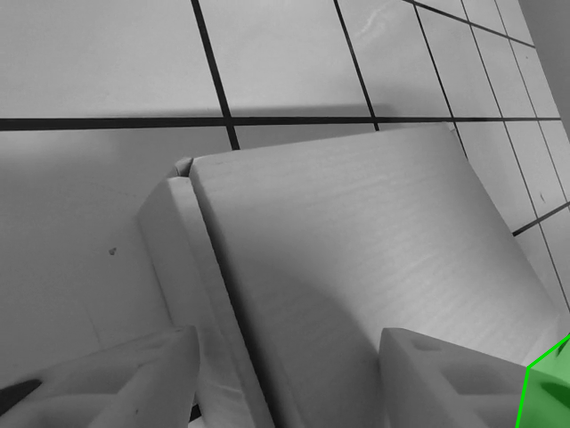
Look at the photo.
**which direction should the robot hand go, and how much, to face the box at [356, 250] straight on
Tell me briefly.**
2.1 cm to the right and 1.5 cm up should do it.

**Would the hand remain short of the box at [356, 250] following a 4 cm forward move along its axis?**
No.

